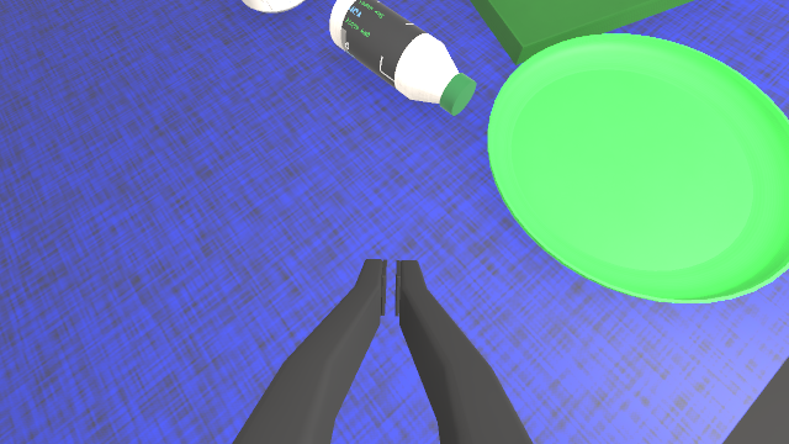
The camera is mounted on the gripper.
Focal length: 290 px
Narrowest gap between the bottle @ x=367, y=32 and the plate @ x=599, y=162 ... 19 mm
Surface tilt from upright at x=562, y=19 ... 90°
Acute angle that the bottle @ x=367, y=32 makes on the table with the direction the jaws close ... 42°
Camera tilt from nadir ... 19°
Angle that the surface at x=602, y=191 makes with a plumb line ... 90°
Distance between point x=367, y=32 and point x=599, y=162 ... 216 mm
